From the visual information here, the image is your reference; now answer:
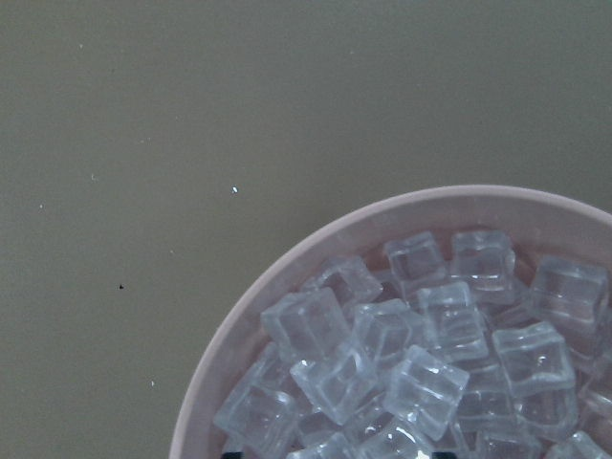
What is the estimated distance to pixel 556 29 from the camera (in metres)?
0.255

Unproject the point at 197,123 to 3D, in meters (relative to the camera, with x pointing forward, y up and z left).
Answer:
(0.250, 0.061, 0.061)

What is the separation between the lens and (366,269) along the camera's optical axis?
181mm

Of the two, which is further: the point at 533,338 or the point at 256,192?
the point at 256,192

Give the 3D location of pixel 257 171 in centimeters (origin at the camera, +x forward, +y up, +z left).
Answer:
(24.7, 3.4, 2.7)

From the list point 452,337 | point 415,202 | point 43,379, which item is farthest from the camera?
point 43,379

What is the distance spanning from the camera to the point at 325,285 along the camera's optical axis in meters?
0.173

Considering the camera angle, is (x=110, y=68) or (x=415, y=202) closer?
(x=415, y=202)

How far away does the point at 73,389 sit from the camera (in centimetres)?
23.6

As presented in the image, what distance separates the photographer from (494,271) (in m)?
0.178

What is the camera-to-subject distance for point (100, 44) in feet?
0.840

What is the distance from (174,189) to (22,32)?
0.432ft

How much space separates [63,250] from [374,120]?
7.33 inches

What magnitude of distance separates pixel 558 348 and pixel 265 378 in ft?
0.384

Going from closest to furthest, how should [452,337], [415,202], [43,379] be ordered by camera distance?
[415,202], [452,337], [43,379]

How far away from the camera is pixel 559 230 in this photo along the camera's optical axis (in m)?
0.160

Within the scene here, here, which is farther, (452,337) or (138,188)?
(138,188)

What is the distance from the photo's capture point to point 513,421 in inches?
7.14

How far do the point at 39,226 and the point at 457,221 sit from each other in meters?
0.218

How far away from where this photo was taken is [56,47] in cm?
25.6

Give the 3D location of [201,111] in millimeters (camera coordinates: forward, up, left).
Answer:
(251, 68, 59)

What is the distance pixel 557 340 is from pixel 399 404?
0.069 metres

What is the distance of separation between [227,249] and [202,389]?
109 mm
